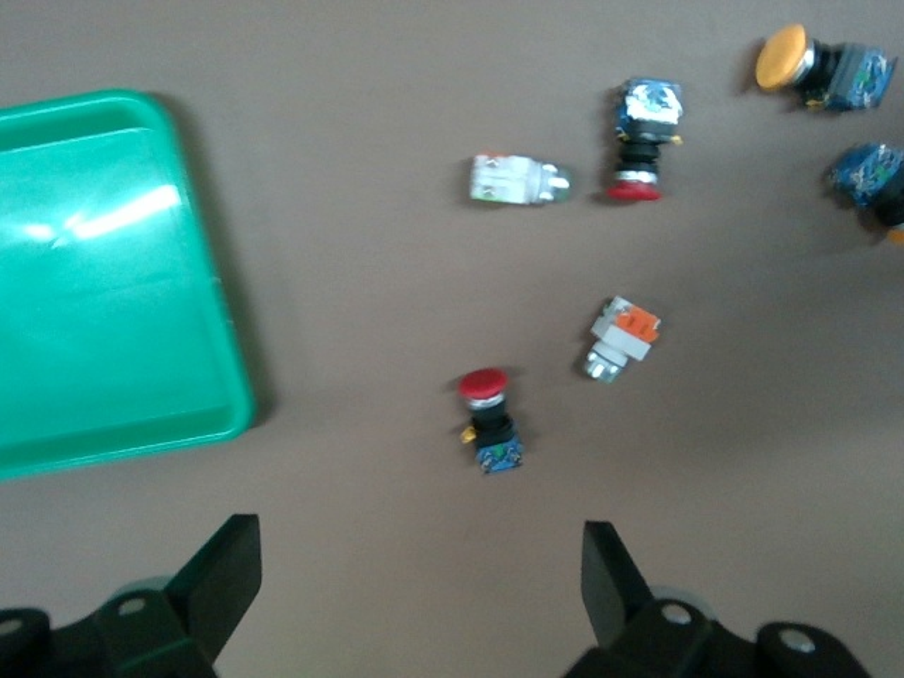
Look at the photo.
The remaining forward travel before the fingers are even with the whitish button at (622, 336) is twenty-five centimetres.
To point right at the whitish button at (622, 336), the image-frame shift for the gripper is up.
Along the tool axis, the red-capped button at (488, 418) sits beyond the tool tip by twenty-six centimetres.
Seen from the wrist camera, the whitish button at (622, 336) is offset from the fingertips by thirteen centimetres to the right.
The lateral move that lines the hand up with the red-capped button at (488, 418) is three centimetres to the right.
